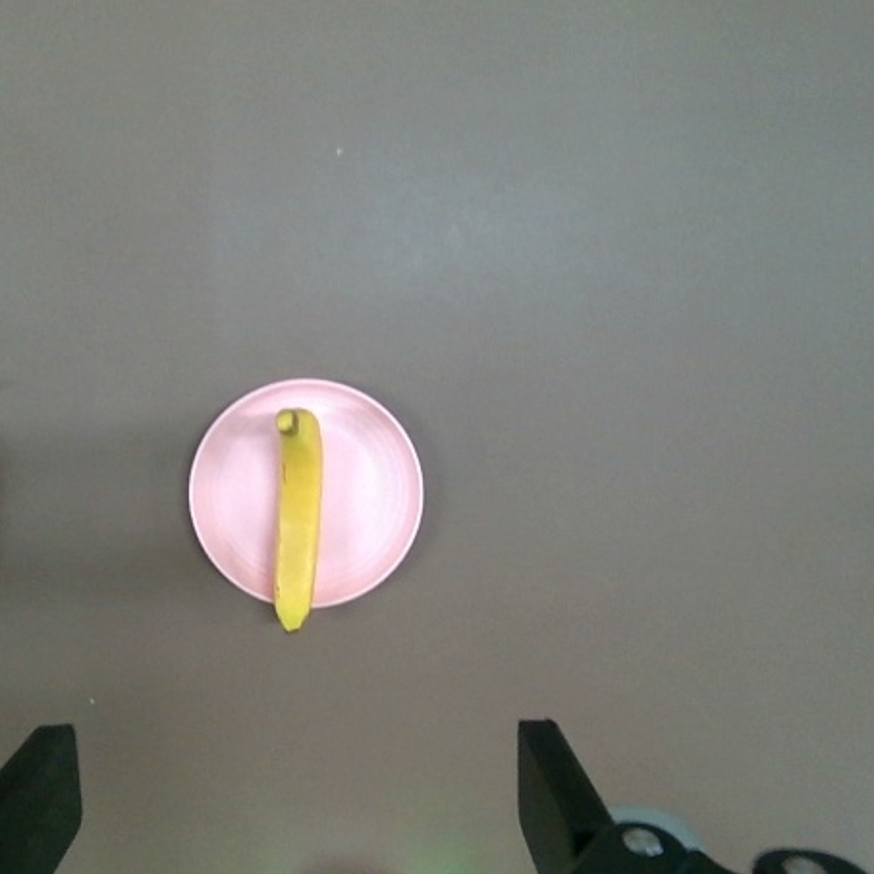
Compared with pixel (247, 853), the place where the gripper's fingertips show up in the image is higher.
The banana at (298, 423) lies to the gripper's left.
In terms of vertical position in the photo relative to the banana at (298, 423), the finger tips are further down.
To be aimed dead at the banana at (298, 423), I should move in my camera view up.
